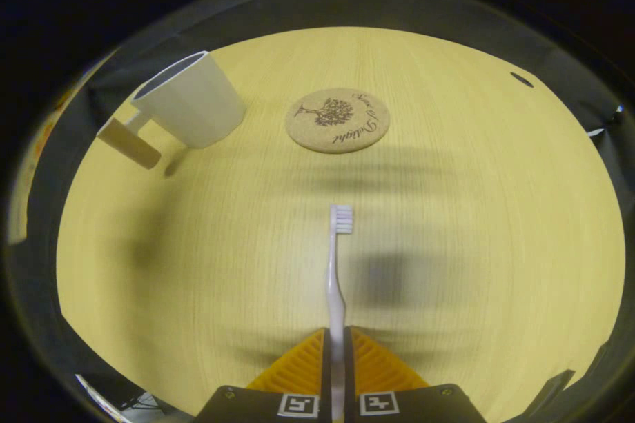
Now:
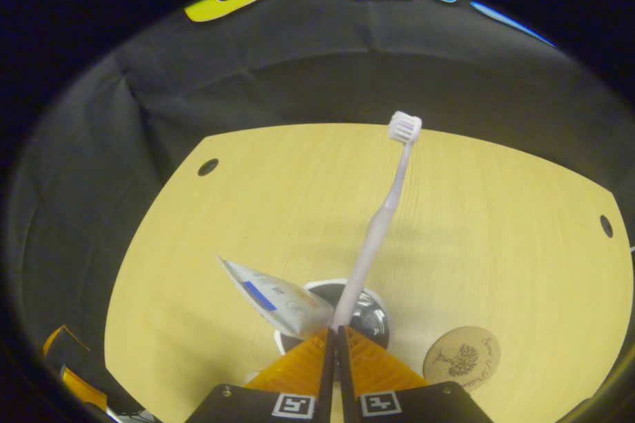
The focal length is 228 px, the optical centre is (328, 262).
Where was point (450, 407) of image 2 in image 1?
on the gripper
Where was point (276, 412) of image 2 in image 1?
on the gripper
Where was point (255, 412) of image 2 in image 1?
on the gripper
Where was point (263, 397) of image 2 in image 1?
on the gripper
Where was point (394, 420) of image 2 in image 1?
on the gripper
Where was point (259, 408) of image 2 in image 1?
on the gripper
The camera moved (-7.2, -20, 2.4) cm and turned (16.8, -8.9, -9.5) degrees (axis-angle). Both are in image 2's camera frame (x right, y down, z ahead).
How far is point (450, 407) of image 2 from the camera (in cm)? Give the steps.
In image 1: it moves with the camera, so can't triangulate
Depth by eye ≈ 5.6 cm
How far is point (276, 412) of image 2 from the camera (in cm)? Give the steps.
In image 1: it moves with the camera, so can't triangulate
Depth by eye ≈ 6.0 cm
